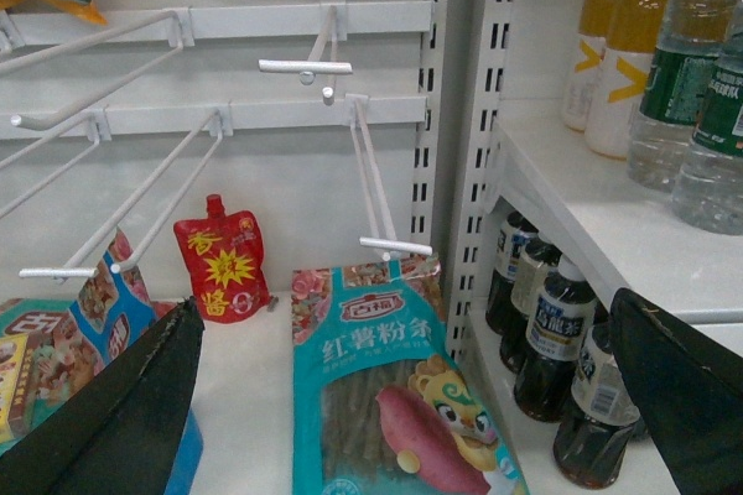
wrist frame vert delta from the tool axis to the teal noodle packet at x=384, y=397: 325 mm down.
remaining stroke from fingertips to the teal noodle packet at x=384, y=397: 241 mm.
